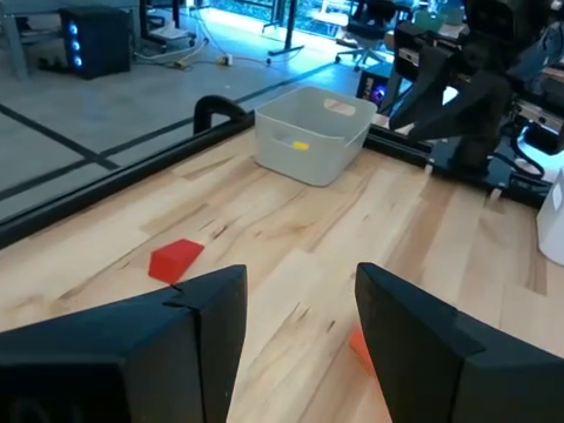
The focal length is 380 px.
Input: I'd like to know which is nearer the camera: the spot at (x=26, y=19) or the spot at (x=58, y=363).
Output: The nearer one is the spot at (x=58, y=363).
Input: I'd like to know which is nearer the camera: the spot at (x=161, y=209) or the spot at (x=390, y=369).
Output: The nearer one is the spot at (x=390, y=369).
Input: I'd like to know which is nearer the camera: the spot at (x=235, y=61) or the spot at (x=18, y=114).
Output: The nearer one is the spot at (x=18, y=114).
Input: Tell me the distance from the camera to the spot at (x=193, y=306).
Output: It's 7.0 centimeters away.
